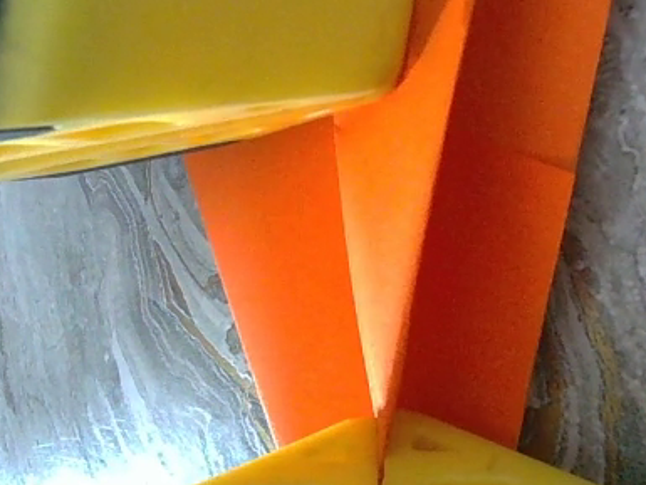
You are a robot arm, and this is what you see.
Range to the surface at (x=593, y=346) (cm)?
approximately 7.7 cm

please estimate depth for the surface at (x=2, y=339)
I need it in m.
approximately 0.236 m

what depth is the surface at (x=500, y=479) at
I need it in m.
approximately 0.072 m

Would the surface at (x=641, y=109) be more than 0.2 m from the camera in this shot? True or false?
false

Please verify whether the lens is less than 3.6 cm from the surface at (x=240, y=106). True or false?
false

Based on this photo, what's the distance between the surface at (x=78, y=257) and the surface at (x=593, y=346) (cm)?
approximately 15.0 cm

